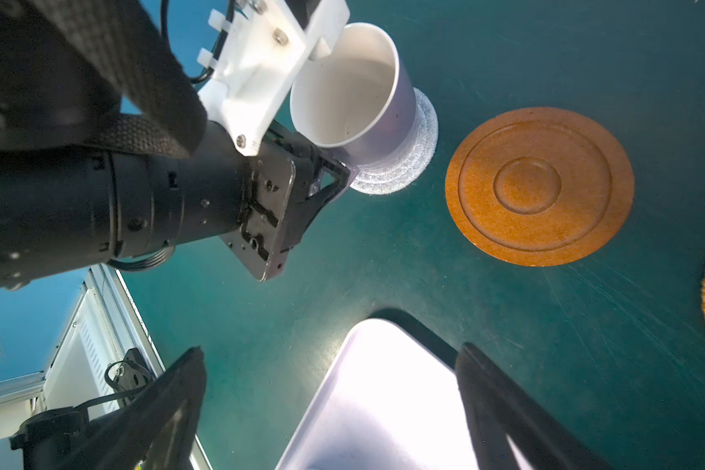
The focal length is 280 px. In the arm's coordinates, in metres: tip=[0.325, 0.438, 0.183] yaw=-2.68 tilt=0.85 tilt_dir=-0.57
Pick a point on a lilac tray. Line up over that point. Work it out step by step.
Lilac tray: pixel (376, 403)
Going straight down, the gripper lands at: (422, 307)
Gap right in the image ≈ -0.044 m
Gap up in the image ≈ -0.074 m
Image right, in the arm's axes = (cos(yaw), sin(yaw)) = (cos(-2.68), sin(-2.68)) = (-0.895, -0.445)
Image up, in the arm's axes = (-sin(yaw), cos(yaw)) = (0.445, -0.895)
Move = gap right × image right + gap up × image up = -0.044 × (-0.895, -0.445) + (-0.074) × (0.445, -0.895) = (0.006, 0.086) m
Target = tip + move = (0.325, 0.438) + (0.006, 0.086) = (0.331, 0.524) m
Distance to move = √(0.006² + 0.086²) = 0.086 m
Lined up before moving (within 0.02 m)? 0.086 ≥ 0.02, so no
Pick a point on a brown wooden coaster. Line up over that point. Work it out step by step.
Brown wooden coaster: pixel (538, 185)
Going straight down, the gripper lands at: (422, 307)
Gap right in the image ≈ 0.090 m
Gap up in the image ≈ 0.085 m
Image right, in the arm's axes = (cos(yaw), sin(yaw)) = (cos(-2.68), sin(-2.68)) = (-0.895, -0.445)
Image up, in the arm's axes = (-sin(yaw), cos(yaw)) = (0.445, -0.895)
Move = gap right × image right + gap up × image up = 0.090 × (-0.895, -0.445) + 0.085 × (0.445, -0.895) = (-0.043, -0.116) m
Target = tip + move = (0.325, 0.438) + (-0.043, -0.116) = (0.282, 0.322) m
Distance to move = √((-0.043)² + (-0.116)²) = 0.124 m
Lined up before moving (within 0.02 m)? 0.124 ≥ 0.02, so no
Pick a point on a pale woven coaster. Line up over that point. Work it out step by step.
Pale woven coaster: pixel (411, 166)
Going straight down, the gripper lands at: (422, 307)
Gap right in the image ≈ 0.001 m
Gap up in the image ≈ 0.114 m
Image right, in the arm's axes = (cos(yaw), sin(yaw)) = (cos(-2.68), sin(-2.68)) = (-0.895, -0.445)
Image up, in the arm's axes = (-sin(yaw), cos(yaw)) = (0.445, -0.895)
Move = gap right × image right + gap up × image up = 0.001 × (-0.895, -0.445) + 0.114 × (0.445, -0.895) = (0.050, -0.102) m
Target = tip + move = (0.325, 0.438) + (0.050, -0.102) = (0.375, 0.336) m
Distance to move = √(0.050² + (-0.102)²) = 0.114 m
Lined up before moving (within 0.02 m)? 0.114 ≥ 0.02, so no
